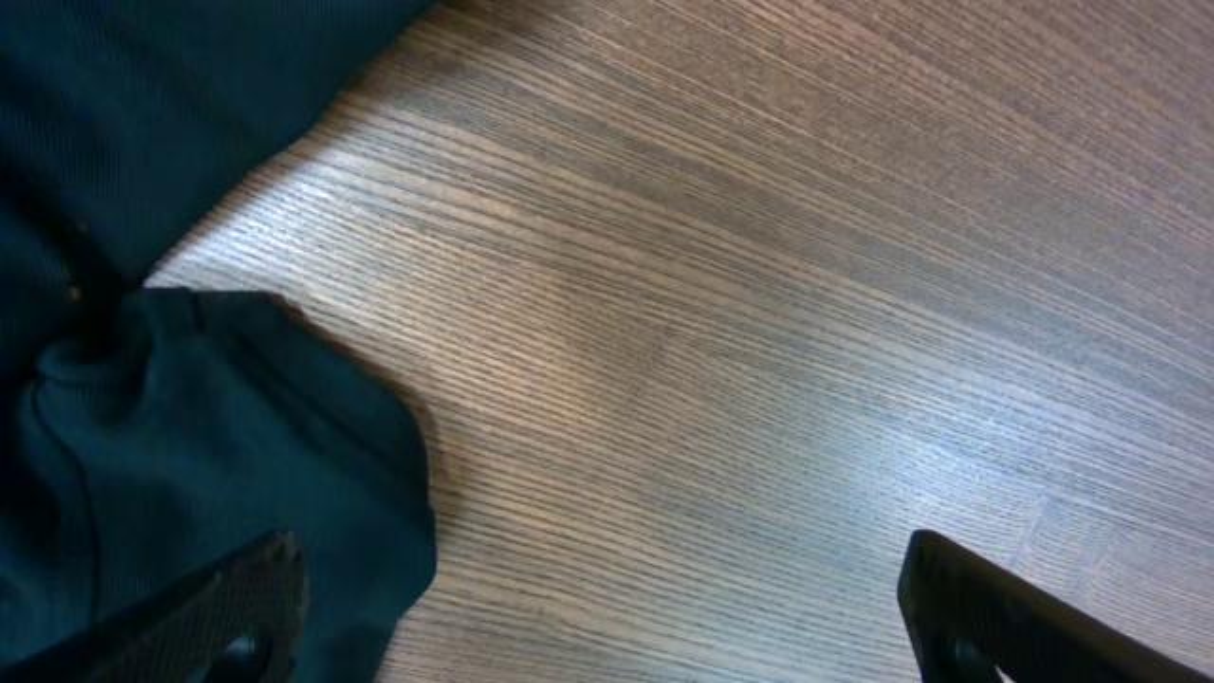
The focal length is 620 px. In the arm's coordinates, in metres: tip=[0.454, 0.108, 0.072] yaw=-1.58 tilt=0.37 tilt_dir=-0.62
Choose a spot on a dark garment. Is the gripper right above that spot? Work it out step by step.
Dark garment: pixel (200, 435)
Going straight down, the gripper lands at: (543, 416)
Error right in the image ≈ -0.079 m
Error up in the image ≈ 0.005 m, ignoring height (the point only appears below the landing spot because of the viewpoint)
Image right, in the arm's axes = (cos(yaw), sin(yaw)) = (cos(-1.58), sin(-1.58)) = (-0.009, -1.000)
Image up, in the arm's axes = (-sin(yaw), cos(yaw)) = (1.000, -0.009)
Move = error right × image right + error up × image up = -0.079 × (-0.009, -1.000) + 0.005 × (1.000, -0.009) = (0.006, 0.079) m
Goal = tip + move = (0.454, 0.108) + (0.006, 0.079) = (0.460, 0.187) m
Length of the move = √(0.006² + 0.079²) = 0.079 m
Lined up (within 0.02 m)? 0.079 ≥ 0.02, so no
